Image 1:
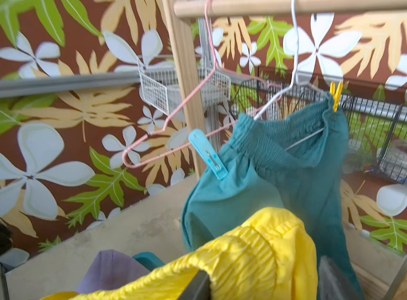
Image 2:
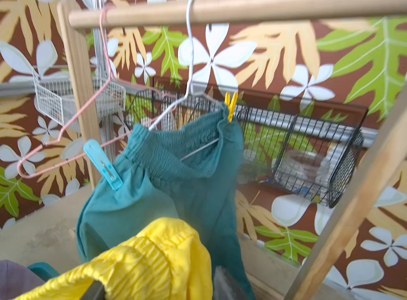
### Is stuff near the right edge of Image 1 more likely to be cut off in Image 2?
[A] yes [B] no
B

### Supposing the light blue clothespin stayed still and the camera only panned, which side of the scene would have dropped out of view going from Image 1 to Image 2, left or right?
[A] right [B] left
B

